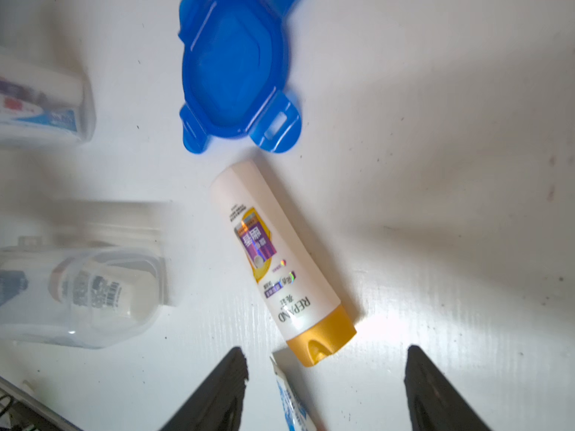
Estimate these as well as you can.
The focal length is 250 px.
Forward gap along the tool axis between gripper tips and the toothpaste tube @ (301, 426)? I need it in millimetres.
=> 29 millimetres.
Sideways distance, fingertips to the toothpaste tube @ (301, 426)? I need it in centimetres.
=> 1.4 centimetres to the left, approximately.
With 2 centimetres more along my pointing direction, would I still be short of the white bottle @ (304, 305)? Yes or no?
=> yes
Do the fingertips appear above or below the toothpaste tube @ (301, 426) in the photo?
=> In the photo, the fingertips are above the toothpaste tube @ (301, 426).
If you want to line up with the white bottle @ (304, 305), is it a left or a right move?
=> It's left for the white bottle @ (304, 305).
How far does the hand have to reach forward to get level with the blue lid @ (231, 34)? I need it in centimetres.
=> 12.5 centimetres from the fingertips.
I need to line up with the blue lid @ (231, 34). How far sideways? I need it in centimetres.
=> Roughly 5.8 centimetres to the left for the blue lid @ (231, 34).
